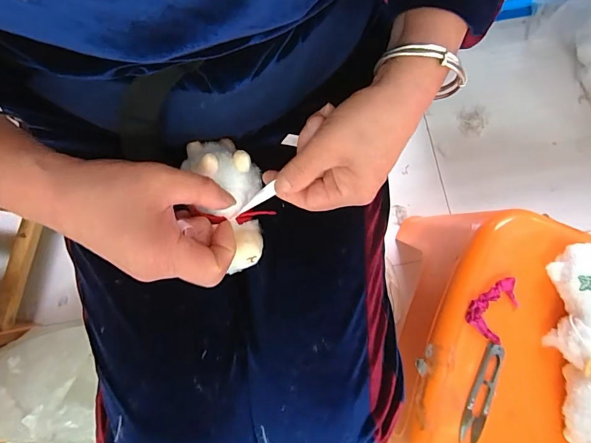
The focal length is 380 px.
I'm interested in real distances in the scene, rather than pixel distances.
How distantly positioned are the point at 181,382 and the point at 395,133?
234 millimetres

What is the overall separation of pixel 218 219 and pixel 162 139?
0.088 m

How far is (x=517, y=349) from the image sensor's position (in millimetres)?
439

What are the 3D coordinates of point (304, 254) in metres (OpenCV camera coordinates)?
(0.008, 0.024, 0.310)

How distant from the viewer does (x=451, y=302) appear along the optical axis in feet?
1.410

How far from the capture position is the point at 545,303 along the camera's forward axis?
428 millimetres

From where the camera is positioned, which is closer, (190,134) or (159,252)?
(159,252)

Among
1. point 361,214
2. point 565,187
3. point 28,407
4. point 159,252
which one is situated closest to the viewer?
point 159,252

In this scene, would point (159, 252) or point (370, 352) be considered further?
point (370, 352)

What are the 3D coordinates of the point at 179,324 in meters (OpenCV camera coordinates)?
(-0.087, 0.077, 0.301)

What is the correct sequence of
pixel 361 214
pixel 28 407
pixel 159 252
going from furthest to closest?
pixel 28 407, pixel 361 214, pixel 159 252

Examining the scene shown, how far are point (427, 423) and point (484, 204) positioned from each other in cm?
50.1

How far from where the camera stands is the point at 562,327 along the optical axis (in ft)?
1.351

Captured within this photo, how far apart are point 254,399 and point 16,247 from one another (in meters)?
0.593

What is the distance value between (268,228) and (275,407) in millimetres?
134

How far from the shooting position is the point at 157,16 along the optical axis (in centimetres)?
21.8

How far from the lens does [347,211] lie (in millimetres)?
318

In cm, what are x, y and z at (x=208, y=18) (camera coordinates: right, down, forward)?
(-5.3, -12.5, 22.3)

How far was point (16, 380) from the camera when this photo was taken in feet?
1.851

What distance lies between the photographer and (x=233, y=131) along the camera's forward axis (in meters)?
0.344

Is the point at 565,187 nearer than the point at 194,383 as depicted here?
No

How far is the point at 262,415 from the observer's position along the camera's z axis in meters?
0.299

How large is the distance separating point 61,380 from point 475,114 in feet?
2.750
